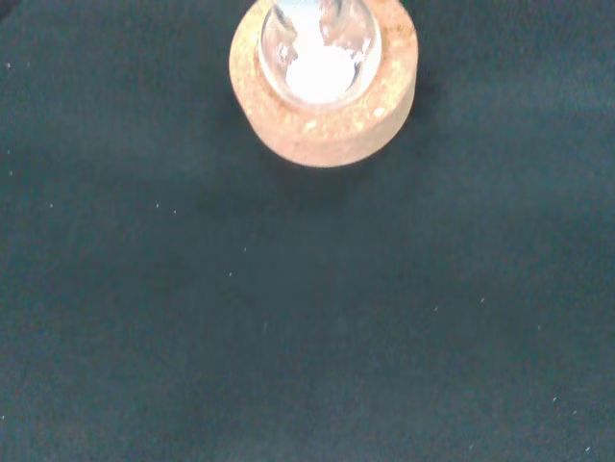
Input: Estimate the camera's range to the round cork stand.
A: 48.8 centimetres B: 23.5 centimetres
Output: B
